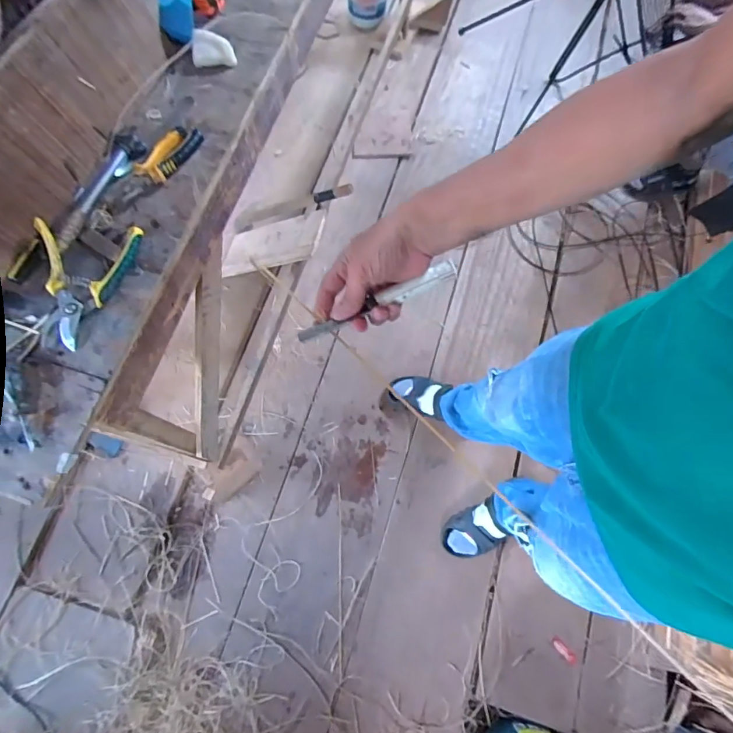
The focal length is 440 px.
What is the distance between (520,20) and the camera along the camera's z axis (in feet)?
5.141

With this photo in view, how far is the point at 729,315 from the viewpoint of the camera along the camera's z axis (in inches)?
10.25

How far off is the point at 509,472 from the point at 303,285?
2.724ft

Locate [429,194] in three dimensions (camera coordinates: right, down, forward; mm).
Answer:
(60, -165, 426)

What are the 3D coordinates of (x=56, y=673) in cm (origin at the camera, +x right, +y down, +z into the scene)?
(-73.9, 73.1, 105.5)

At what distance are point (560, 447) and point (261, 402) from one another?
0.904 m

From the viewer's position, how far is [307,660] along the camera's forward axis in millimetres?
1086

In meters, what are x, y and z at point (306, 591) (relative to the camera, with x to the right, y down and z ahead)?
(-0.152, 0.573, 1.129)

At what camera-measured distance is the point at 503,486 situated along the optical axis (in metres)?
1.050

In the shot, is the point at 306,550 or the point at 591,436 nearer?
the point at 591,436

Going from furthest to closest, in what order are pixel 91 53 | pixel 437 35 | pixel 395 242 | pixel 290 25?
pixel 437 35
pixel 290 25
pixel 91 53
pixel 395 242

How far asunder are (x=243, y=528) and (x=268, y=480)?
0.137 meters

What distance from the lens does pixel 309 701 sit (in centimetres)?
104.7

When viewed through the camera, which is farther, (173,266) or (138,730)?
(138,730)

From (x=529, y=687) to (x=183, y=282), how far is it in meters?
1.212

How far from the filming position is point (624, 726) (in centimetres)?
104.7

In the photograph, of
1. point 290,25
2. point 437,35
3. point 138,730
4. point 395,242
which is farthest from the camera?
point 437,35

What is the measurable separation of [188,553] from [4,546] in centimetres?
47.9

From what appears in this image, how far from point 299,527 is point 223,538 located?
20.1 centimetres

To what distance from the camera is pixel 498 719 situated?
108.6 cm

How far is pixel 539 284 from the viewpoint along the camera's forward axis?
1.415m

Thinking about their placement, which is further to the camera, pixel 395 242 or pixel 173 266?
pixel 173 266

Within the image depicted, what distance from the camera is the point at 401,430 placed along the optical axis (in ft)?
4.170
